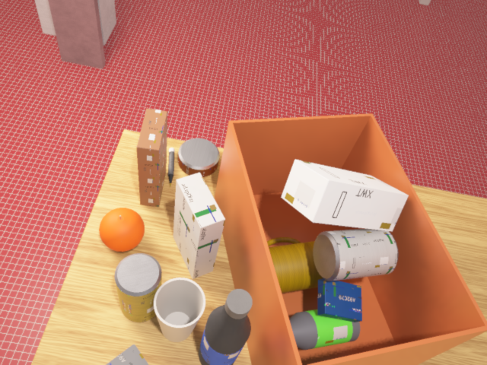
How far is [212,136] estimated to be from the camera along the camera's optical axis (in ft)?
6.661

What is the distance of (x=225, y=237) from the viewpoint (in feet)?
2.518

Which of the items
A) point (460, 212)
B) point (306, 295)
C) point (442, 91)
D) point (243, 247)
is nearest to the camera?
point (243, 247)

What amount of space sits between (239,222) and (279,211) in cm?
20.0

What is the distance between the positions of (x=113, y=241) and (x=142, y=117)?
142.8 centimetres

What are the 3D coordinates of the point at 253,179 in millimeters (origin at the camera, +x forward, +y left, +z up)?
(806, -18, 7)

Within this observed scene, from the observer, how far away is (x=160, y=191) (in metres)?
0.780

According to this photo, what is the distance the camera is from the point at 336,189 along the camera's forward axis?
1.850 feet

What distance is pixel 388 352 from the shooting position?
1.598 ft

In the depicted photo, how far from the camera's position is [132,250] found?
0.743 meters

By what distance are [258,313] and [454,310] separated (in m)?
0.271

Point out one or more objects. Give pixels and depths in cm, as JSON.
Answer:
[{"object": "bottle", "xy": [321, 330], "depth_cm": 62.9}]

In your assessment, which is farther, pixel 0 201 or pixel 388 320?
pixel 0 201

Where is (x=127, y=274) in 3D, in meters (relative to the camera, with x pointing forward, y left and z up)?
(0.589, 0.164, -0.131)

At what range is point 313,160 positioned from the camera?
2.624 ft

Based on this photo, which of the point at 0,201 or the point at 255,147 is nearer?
the point at 255,147

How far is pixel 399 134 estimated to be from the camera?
7.420ft

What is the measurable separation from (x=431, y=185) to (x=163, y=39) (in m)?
1.668
